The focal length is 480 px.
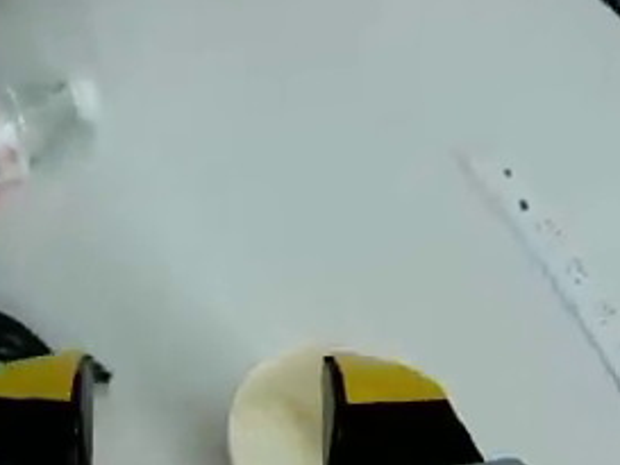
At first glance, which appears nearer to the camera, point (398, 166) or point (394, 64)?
point (398, 166)

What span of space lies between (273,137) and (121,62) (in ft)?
0.48

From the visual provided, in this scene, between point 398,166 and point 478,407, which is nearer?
point 478,407

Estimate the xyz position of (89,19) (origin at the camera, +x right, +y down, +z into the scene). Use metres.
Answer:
(-0.200, -0.196, 0.380)

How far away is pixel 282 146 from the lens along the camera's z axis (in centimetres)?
34.8

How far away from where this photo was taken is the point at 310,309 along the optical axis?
28.6cm

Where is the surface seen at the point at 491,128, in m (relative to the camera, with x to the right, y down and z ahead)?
(0.170, -0.087, 0.414)

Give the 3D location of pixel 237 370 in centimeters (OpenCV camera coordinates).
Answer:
(-3.7, 7.7, 25.6)

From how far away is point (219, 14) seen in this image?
0.42m

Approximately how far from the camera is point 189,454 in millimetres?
226

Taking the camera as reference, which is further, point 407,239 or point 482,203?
point 482,203

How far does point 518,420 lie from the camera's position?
27.4 centimetres

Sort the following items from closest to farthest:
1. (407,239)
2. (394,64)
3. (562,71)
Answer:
(407,239), (394,64), (562,71)

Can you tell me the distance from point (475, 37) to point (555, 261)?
11.17 inches

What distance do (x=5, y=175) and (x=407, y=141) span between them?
29.8 cm

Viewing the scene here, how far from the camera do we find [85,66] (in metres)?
0.35

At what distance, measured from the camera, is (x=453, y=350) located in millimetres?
292

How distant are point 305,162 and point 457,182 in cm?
12.4

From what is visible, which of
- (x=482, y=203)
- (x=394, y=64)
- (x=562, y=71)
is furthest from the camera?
(x=562, y=71)

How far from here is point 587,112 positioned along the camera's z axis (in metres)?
0.47

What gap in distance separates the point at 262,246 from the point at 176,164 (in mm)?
84

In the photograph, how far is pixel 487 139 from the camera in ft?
1.32

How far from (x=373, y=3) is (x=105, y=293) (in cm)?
41.5
